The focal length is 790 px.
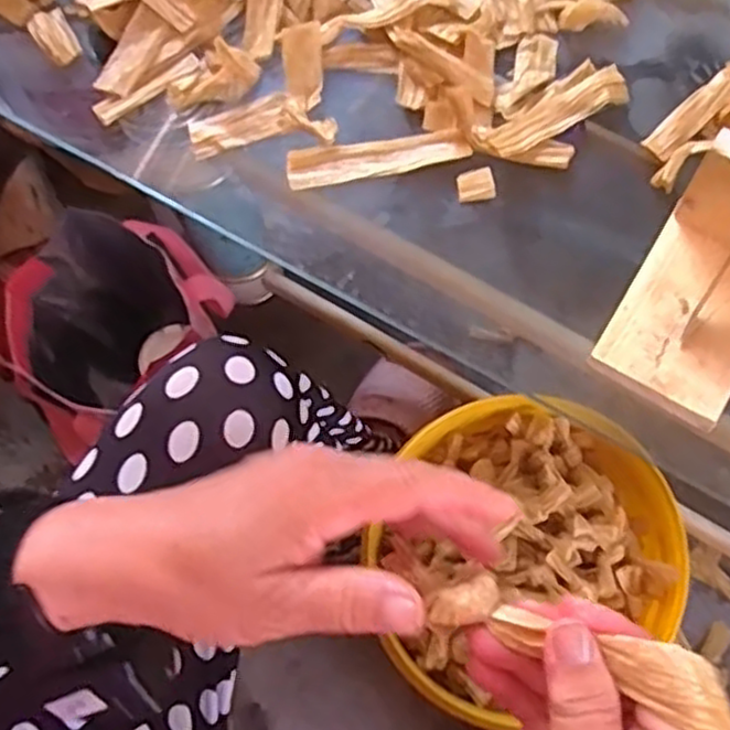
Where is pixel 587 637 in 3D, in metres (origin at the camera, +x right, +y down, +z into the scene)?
(0.077, 0.095, 0.271)

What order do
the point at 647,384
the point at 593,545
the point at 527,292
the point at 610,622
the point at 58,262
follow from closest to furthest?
the point at 610,622
the point at 647,384
the point at 527,292
the point at 593,545
the point at 58,262

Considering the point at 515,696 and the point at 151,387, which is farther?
the point at 151,387

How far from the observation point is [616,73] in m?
0.494

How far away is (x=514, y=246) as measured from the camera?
475mm

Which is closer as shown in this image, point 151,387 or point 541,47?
point 151,387

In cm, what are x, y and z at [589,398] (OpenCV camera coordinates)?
(12.8, 1.9, 44.1)

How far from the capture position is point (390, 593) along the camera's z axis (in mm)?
276

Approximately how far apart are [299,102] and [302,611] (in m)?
0.339

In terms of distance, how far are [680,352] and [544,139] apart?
6.28 inches

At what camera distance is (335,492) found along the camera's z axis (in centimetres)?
28.4

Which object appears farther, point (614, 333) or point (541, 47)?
point (541, 47)

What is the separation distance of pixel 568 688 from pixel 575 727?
12mm

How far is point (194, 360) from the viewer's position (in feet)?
1.468

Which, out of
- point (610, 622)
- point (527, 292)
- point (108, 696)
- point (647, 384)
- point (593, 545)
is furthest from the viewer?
point (593, 545)

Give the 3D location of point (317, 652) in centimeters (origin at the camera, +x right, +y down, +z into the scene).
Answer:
(-4.7, 29.1, 81.5)

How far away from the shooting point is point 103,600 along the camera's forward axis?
288 mm

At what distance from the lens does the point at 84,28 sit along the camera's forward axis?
21.11 inches

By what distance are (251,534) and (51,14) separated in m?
0.417

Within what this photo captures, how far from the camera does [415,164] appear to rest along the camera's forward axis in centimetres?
48.7

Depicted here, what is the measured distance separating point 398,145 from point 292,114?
2.78 inches

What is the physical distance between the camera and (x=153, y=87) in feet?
1.671

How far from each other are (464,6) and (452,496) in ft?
1.188
